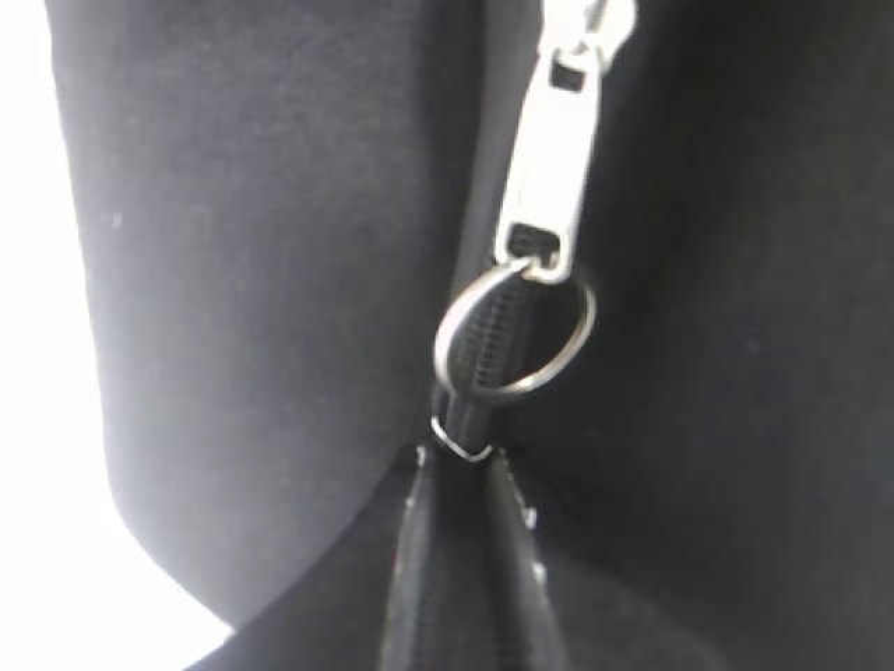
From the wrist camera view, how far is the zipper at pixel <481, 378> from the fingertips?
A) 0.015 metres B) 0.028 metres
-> B) 0.028 metres
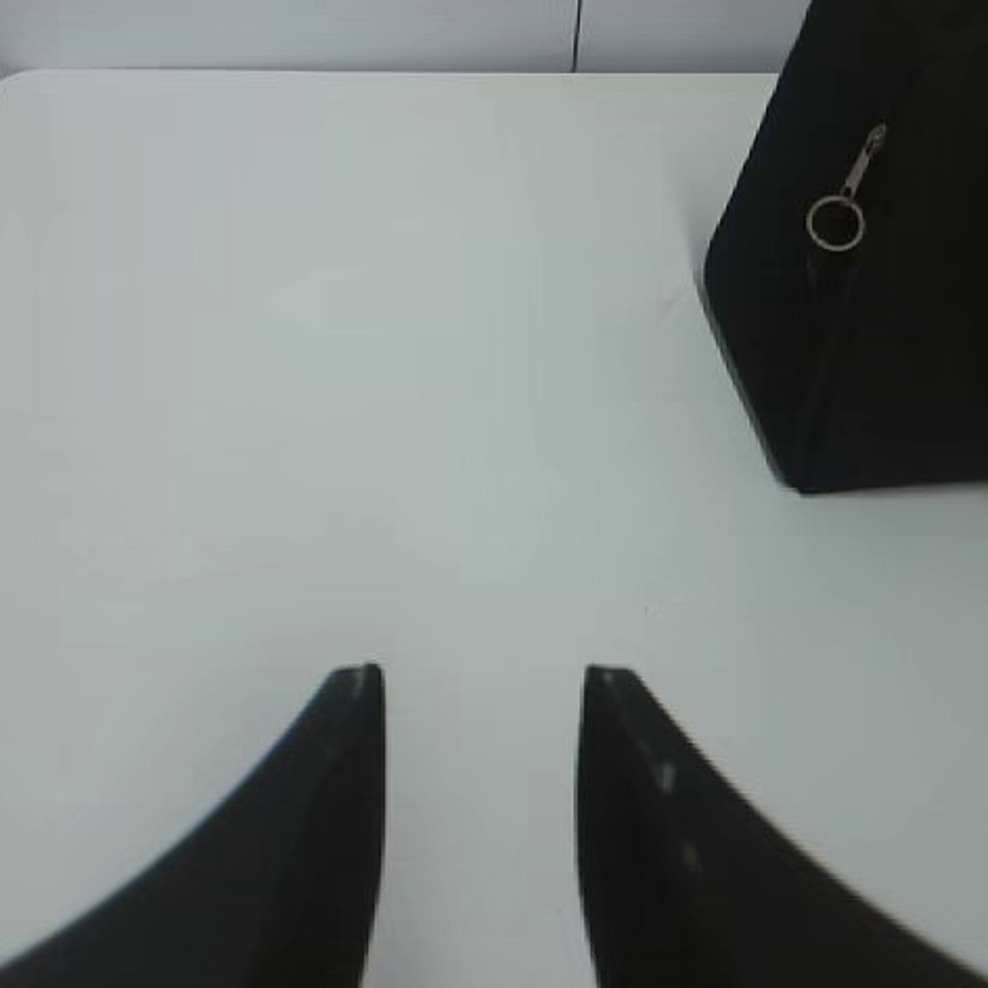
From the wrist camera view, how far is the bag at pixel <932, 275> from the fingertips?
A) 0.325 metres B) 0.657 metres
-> A) 0.325 metres
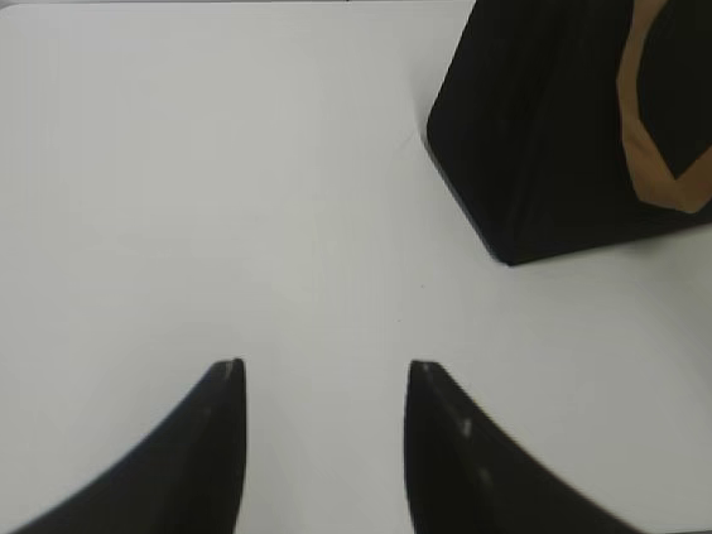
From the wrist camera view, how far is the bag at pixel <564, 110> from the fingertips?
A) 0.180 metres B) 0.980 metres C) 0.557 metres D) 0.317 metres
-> D) 0.317 metres
